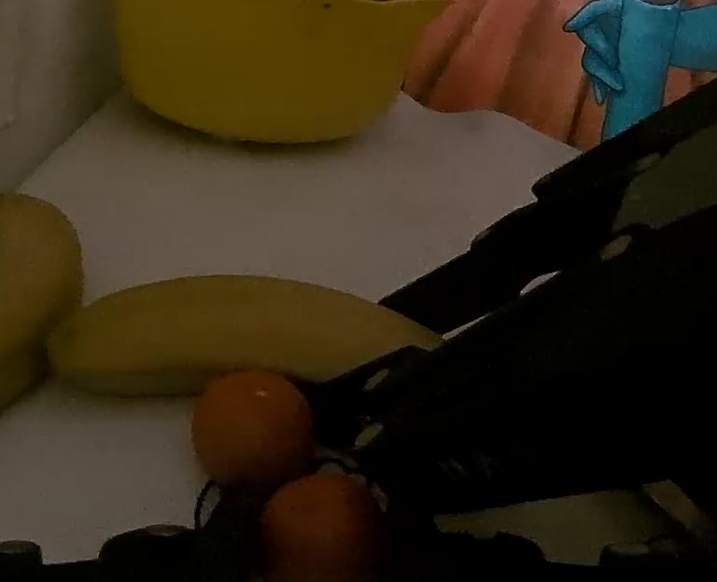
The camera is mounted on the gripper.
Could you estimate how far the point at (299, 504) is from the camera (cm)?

14.0

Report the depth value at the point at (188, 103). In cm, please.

35.8

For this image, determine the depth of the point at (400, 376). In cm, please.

13.9

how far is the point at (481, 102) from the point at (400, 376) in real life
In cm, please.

68.1

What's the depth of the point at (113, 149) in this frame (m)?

0.354

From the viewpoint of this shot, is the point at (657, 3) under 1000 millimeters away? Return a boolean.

true

